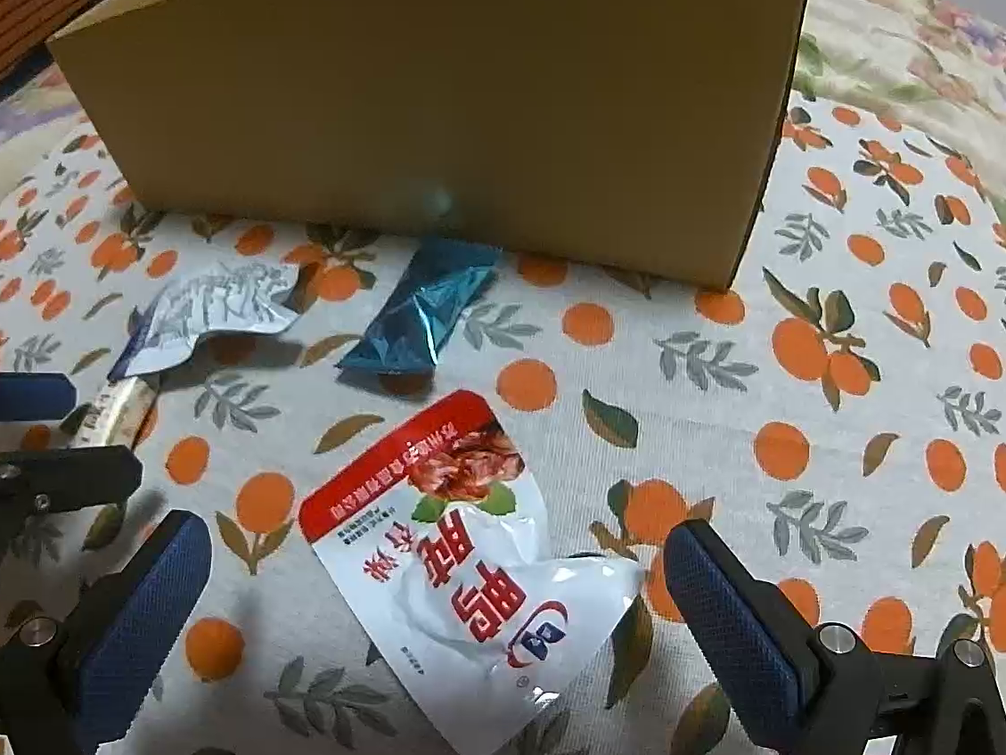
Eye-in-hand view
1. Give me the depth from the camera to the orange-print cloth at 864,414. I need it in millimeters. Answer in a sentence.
I'd say 151 mm.
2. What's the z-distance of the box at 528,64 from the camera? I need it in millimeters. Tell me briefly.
About 141 mm.
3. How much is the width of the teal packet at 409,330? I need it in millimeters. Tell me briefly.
Looks like 25 mm.
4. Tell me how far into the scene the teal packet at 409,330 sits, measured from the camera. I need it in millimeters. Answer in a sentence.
The depth is 180 mm.
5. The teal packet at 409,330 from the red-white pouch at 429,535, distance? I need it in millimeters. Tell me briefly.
About 67 mm, straight-line.
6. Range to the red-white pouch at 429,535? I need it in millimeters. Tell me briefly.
Close to 147 mm.
